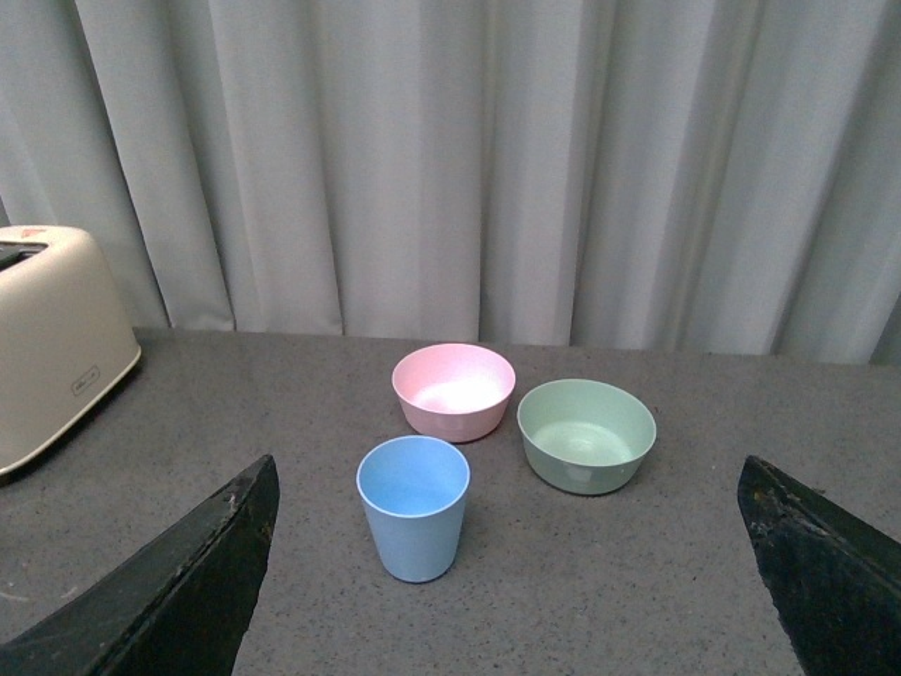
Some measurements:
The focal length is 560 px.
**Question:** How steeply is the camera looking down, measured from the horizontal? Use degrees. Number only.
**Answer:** 30

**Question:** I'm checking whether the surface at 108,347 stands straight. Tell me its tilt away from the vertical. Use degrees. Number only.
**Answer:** 1

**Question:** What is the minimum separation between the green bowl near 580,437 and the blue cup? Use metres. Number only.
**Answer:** 0.083

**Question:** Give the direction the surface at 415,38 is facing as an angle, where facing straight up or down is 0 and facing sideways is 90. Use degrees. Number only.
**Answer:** 86

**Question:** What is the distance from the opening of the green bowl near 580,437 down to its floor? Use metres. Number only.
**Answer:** 0.044

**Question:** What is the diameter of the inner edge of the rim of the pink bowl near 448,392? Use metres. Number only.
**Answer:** 0.116

